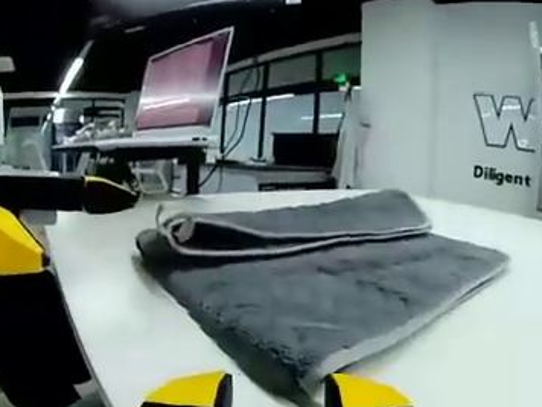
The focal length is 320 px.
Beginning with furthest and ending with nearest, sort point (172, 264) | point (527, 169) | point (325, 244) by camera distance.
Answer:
point (527, 169) → point (325, 244) → point (172, 264)

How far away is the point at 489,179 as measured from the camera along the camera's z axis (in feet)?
7.497

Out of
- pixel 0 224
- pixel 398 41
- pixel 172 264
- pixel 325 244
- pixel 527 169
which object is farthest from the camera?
pixel 398 41

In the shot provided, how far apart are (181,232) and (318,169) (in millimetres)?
2624

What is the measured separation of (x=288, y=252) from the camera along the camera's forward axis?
27.9cm

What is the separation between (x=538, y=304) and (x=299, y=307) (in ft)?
0.737

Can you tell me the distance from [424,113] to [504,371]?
9.175ft

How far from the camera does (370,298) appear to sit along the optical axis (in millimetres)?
194

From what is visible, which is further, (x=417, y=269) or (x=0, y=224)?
(x=417, y=269)

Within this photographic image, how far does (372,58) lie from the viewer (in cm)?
279.5

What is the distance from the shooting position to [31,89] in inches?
162.16

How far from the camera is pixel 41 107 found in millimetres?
4283

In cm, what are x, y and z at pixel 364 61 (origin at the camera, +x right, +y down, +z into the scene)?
(90.9, -140.8, 285.6)

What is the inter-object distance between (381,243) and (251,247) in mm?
159

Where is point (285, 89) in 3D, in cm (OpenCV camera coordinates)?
(20.5, -164.8, 442.3)

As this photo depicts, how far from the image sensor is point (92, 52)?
387.6 cm

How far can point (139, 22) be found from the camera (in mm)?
665

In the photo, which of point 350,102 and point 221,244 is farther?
point 350,102

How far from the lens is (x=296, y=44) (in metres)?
4.193

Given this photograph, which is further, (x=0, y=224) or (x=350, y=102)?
(x=350, y=102)

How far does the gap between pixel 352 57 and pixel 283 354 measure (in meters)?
4.060

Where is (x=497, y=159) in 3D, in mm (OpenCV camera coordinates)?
(1905, -418, 2221)

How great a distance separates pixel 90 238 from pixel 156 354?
0.843 ft
